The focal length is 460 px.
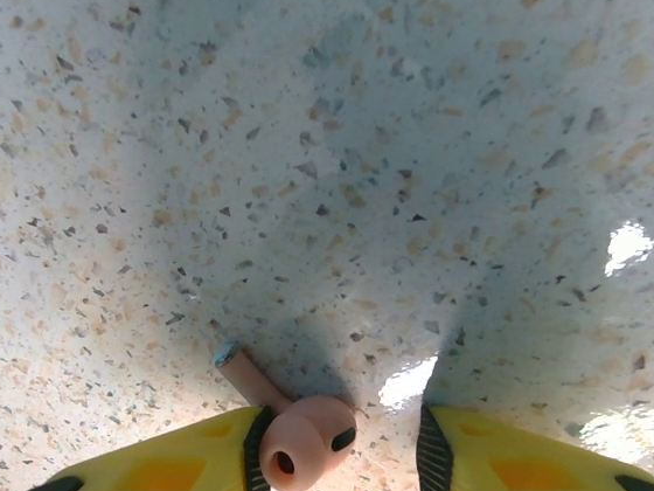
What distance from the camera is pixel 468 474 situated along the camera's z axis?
0.201 ft

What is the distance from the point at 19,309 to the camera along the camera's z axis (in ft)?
0.347

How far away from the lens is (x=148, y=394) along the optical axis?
0.108 meters

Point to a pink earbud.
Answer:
(304, 438)

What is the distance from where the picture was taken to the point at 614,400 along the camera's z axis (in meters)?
0.077

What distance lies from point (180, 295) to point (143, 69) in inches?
1.65

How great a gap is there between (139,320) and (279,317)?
0.033 meters

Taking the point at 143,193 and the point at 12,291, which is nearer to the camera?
the point at 143,193

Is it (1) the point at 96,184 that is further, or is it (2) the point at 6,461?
(2) the point at 6,461

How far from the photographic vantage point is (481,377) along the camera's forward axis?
82mm

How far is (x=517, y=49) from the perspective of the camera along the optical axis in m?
0.059

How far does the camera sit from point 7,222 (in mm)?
95

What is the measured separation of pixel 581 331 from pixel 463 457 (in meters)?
0.029

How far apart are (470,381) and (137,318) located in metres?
0.069

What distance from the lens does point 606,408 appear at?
7.8 centimetres

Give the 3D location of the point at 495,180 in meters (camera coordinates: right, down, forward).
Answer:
(0.025, -0.009, 0.067)

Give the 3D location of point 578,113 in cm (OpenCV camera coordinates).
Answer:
(3.4, -1.7, 6.0)

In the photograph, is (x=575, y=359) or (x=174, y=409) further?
(x=174, y=409)
